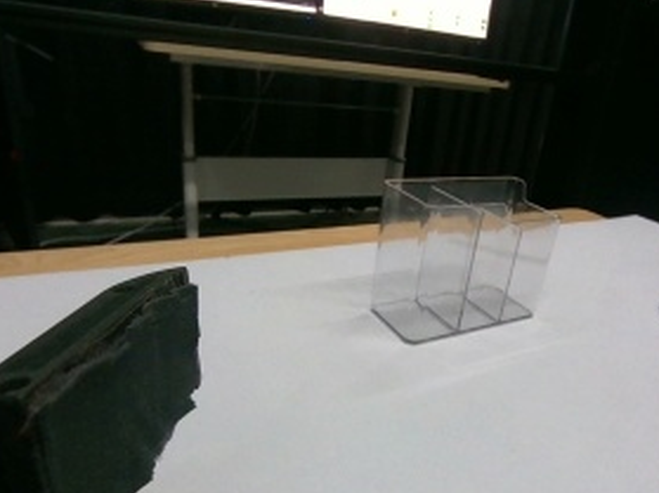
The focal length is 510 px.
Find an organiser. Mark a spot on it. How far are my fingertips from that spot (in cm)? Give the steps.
Where the fingertips would meet: at (443, 305), depth: about 11.4 cm
Organiser: at (466, 239), depth: about 34.2 cm
Ahead = object depth - fingertip depth = 34.2 - 11.4 = 22.8 cm
Right of the fingertips: about 3.5 cm
Down from the fingertips: about -2.9 cm
Distance = sqrt(ahead^2 + right^2 + down^2) = sqrt(22.8^2 + 3.5^2 + (-2.9)^2) = 23.2 cm
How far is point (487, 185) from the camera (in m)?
0.41
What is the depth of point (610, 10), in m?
1.39
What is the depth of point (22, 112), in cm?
120.3
